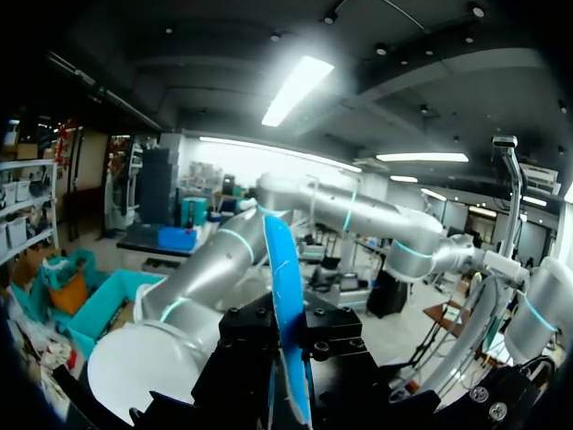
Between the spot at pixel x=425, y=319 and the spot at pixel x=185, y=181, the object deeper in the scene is the spot at pixel x=185, y=181.
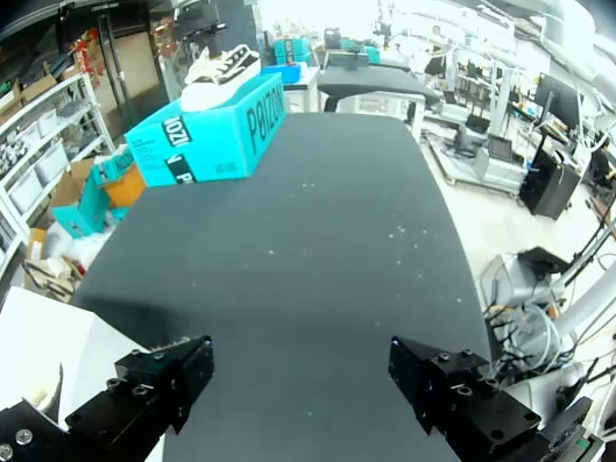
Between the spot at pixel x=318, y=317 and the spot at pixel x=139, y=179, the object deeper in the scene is the spot at pixel x=139, y=179.
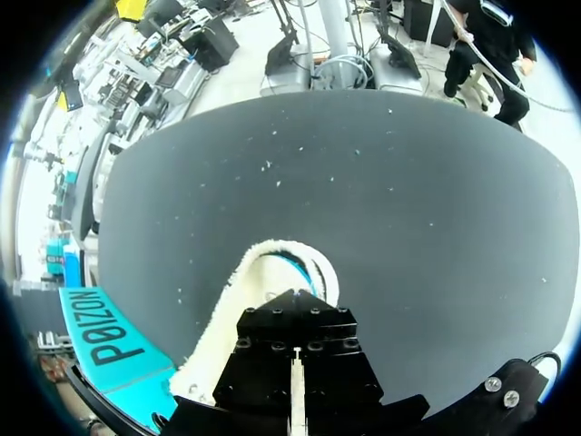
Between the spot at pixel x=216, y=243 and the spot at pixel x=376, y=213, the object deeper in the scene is the spot at pixel x=216, y=243.
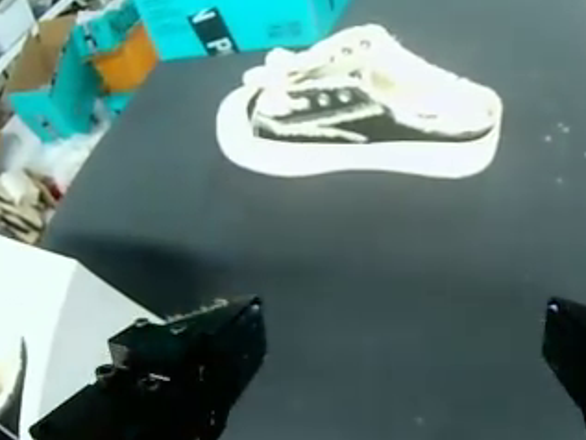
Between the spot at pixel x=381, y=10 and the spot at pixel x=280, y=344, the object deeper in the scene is the spot at pixel x=381, y=10.
